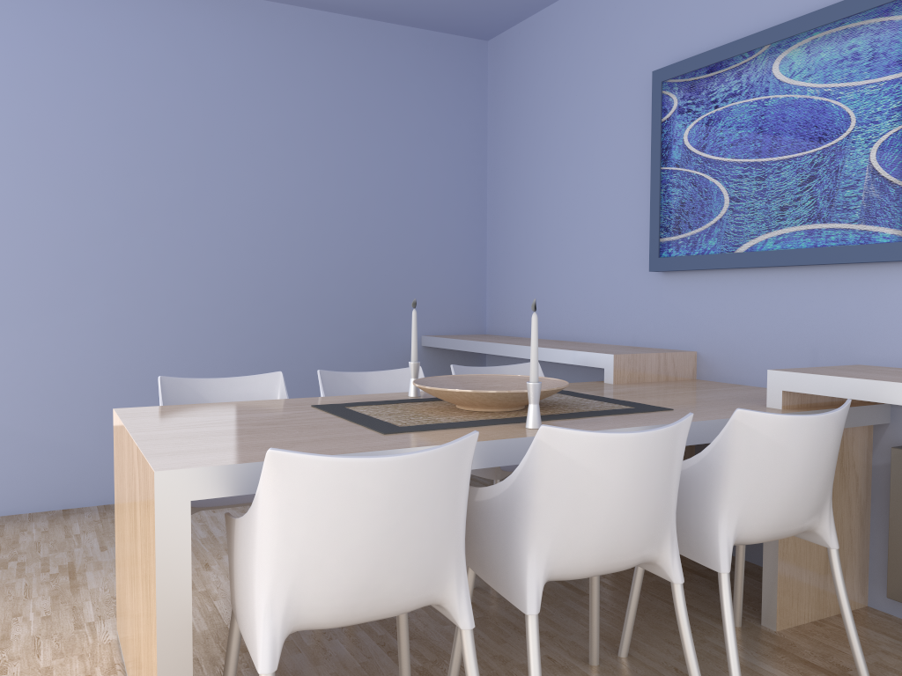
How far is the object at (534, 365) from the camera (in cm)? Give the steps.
Edge pixels: (533, 301), (533, 429)
Real span ≈ 34.3 cm
Span in the image = 429 - 301 = 128 px
Focal length ≈ 780 px
Depth = focal length · real span / span in the image = 780 · 34.3 / 128 = 209.0 cm
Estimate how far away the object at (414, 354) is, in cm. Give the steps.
Edge pixels: (414, 300), (414, 398)
Real span ≈ 34.7 cm
Span in the image = 398 - 300 = 98 px
Depth = focal length · real span / span in the image = 780 · 34.7 / 98 = 276.2 cm
